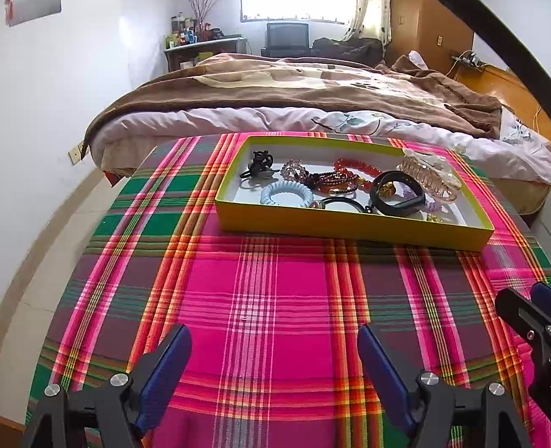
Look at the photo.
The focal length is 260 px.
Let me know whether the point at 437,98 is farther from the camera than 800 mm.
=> yep
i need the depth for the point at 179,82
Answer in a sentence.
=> The range from the camera to the point at 179,82 is 777 mm.
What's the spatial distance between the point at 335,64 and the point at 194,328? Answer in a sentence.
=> As the crow flies, the point at 335,64 to the point at 194,328 is 2037 mm.
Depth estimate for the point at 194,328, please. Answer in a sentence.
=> The distance from the camera to the point at 194,328 is 165 mm.
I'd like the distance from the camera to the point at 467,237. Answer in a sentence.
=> Seen from the camera, the point at 467,237 lies at a depth of 203 mm.
